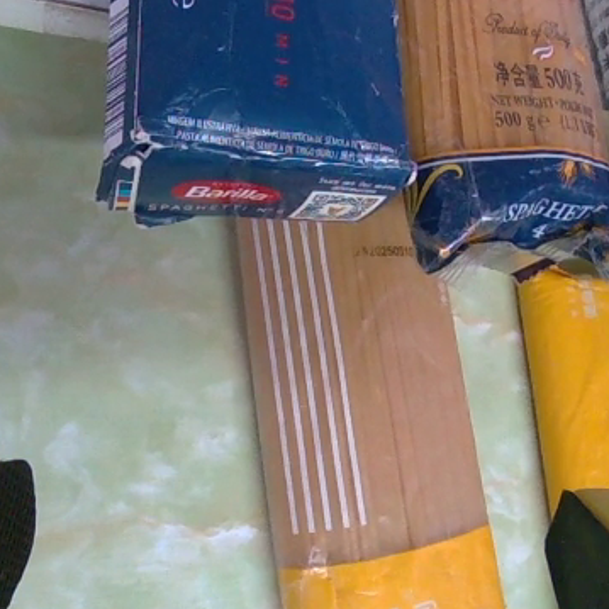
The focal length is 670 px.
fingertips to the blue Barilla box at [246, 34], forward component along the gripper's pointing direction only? Roughly 8.9cm.
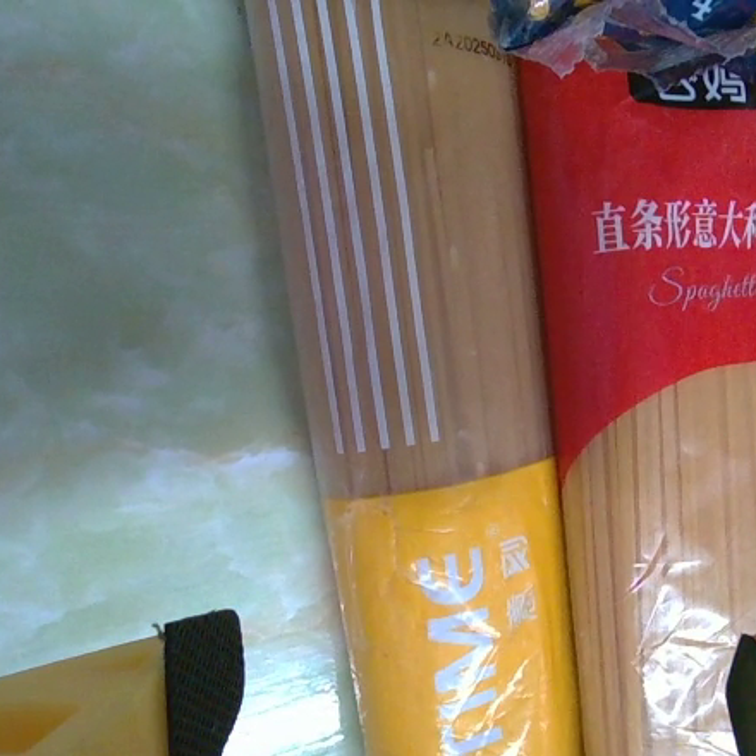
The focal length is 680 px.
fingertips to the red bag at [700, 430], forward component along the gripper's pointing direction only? Roughly 7.8cm.
